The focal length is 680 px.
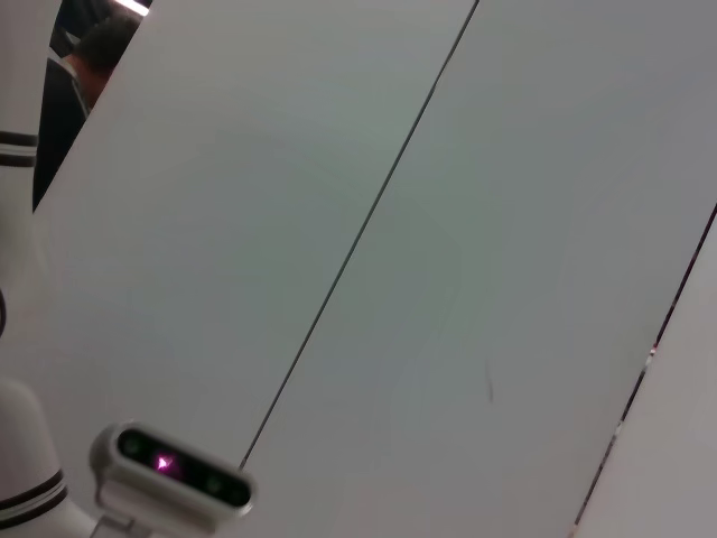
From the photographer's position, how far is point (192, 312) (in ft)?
2.804

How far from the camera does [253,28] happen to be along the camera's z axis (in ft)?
2.921

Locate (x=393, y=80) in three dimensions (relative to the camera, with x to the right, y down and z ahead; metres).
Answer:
(0.036, -0.247, 0.880)

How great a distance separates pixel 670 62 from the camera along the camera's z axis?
88.7 centimetres

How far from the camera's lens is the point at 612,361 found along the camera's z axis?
0.861 m

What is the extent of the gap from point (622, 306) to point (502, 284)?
15.4cm

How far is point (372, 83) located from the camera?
880mm

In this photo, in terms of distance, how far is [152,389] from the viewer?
2.793ft

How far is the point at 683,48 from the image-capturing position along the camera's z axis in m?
0.888

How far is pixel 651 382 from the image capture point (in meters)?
0.846

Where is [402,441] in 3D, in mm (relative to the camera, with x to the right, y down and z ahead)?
(45, 211, 843)

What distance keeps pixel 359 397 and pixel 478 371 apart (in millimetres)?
154

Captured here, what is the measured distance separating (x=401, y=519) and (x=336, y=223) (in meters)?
0.375

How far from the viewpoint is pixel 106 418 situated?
85.4 centimetres

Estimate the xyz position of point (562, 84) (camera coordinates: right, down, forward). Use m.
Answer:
(0.254, -0.240, 0.882)

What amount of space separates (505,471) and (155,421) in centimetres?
43.8

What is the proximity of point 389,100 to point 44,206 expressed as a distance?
45.8 cm

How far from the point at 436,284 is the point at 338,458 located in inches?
9.80
